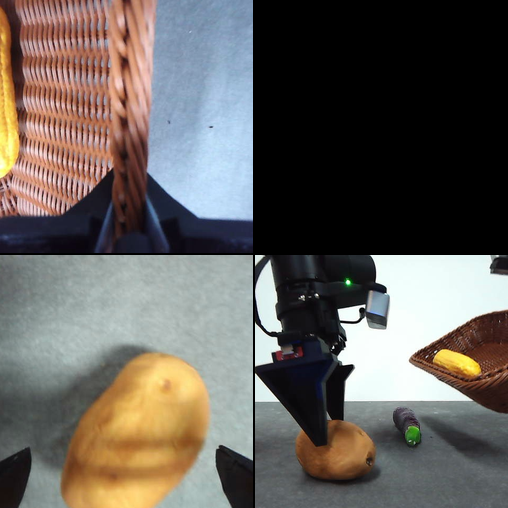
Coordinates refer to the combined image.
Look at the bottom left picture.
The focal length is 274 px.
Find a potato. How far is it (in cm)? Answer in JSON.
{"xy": [138, 437], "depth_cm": 12.2}
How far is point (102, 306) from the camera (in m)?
0.16
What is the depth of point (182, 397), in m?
0.13
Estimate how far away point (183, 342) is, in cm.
16.6
